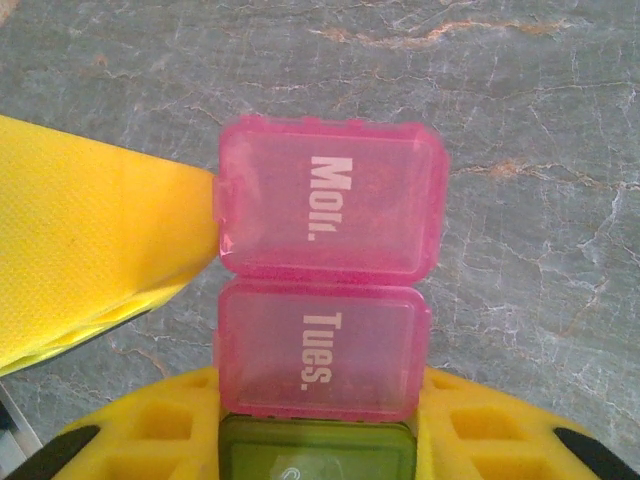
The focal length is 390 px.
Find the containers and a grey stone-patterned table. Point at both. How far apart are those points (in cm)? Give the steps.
Containers: at (325, 300), depth ≈ 7.1 cm
Grey stone-patterned table: at (541, 119), depth ≈ 24.1 cm
Difference across the image ≈ 15.9 cm
Depth difference = 24.1 - 7.1 = 17.0 cm
Total distance = √(difference across the image² + depth difference²) = √(15.9² + 17.0²) = 23.3 cm
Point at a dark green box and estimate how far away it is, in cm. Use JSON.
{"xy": [318, 451], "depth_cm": 7.5}
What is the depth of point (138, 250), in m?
0.077
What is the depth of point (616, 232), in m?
0.216
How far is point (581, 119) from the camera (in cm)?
23.4
